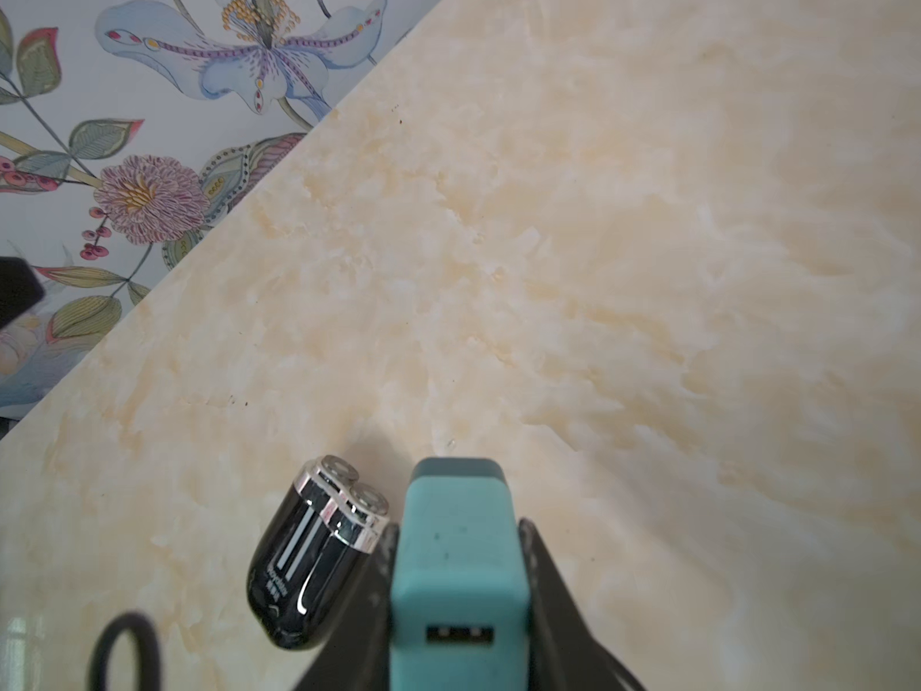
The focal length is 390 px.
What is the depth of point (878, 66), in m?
0.19
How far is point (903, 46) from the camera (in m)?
0.18
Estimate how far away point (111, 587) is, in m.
0.25
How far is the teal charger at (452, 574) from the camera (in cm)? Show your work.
True size ≈ 2.5 cm
Endpoints: (393, 574), (526, 575)
Size in the image = √((526 − 393)² + (575 − 574)²) = 133 px
Depth = focal length × true size / size in the image = 390 × 2.5 / 133 = 7.3 cm
